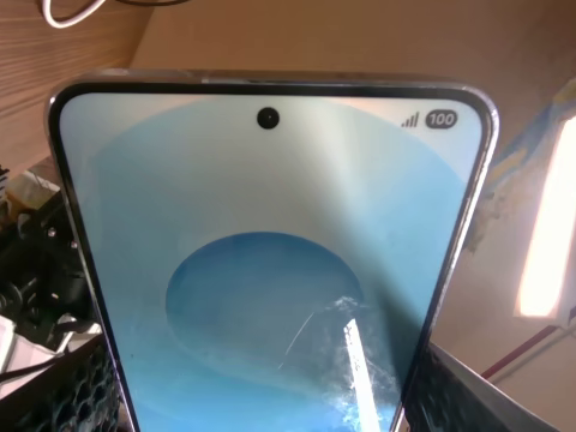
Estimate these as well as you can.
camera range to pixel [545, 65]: 2.6 ft
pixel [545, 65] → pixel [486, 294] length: 7.1 ft
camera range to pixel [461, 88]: 0.2 ft
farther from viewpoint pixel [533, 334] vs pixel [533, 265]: pixel [533, 334]
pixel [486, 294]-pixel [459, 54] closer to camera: pixel [459, 54]
